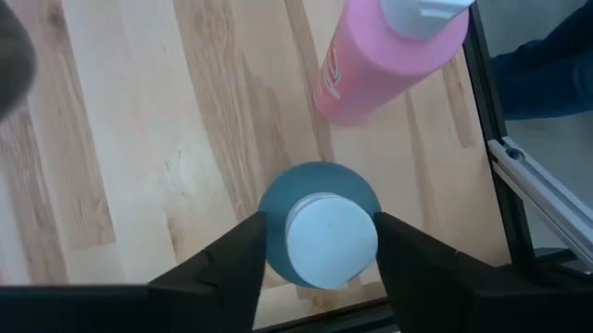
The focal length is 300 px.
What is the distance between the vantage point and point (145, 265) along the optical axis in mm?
242

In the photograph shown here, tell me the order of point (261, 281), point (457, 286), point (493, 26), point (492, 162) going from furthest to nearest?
point (493, 26) → point (492, 162) → point (261, 281) → point (457, 286)

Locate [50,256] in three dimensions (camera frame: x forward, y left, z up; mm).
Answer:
(238, 199, -70)

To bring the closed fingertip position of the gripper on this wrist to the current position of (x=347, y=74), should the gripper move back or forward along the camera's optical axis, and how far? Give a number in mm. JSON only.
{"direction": "forward", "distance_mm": 36}

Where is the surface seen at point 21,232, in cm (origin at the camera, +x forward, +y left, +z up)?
(23.7, 22.0, -5.0)

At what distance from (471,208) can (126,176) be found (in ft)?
0.96

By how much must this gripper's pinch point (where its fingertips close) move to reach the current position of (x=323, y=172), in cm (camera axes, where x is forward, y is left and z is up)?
(0.4, 0.0, 1.8)

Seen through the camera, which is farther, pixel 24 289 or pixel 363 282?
pixel 363 282

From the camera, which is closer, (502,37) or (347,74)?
(347,74)

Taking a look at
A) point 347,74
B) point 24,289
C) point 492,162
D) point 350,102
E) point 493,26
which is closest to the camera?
point 24,289

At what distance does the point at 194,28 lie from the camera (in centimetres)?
24.6

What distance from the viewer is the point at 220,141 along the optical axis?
247 millimetres

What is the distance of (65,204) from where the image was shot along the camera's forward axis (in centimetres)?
23.9

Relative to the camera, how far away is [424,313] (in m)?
0.07

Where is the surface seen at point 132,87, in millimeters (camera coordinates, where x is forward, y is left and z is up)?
(243, 135, 67)

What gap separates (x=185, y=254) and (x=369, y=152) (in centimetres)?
17.4

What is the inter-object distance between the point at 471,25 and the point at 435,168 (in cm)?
13.0

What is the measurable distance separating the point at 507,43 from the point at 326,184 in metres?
1.36

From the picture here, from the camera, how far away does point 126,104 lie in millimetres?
242

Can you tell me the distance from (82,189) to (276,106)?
0.559 ft

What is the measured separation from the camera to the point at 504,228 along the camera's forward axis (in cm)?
26.0

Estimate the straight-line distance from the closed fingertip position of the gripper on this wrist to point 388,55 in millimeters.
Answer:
69

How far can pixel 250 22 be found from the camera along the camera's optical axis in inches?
9.79

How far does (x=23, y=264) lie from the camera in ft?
0.78

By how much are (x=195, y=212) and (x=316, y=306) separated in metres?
0.13

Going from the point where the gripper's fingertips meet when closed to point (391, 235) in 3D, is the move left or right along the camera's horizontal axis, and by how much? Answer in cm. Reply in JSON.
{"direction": "right", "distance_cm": 1.8}

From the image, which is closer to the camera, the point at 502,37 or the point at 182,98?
the point at 182,98
